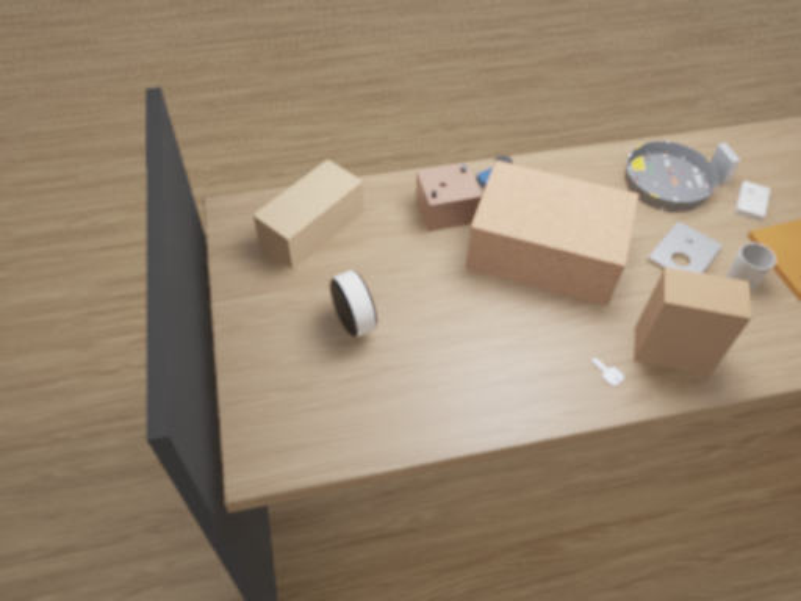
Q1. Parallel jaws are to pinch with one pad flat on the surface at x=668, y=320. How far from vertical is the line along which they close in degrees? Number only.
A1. 90

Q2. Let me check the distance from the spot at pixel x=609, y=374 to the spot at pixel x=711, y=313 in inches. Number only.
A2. 6.1

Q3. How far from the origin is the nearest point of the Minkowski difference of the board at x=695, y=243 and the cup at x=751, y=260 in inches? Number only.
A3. 1.1

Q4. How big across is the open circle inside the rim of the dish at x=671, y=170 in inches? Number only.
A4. 5.5

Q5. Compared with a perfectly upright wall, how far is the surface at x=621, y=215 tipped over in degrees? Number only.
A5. 90

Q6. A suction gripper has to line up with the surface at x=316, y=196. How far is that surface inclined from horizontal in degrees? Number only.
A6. 0

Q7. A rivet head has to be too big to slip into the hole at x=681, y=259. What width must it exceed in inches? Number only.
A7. 1.2

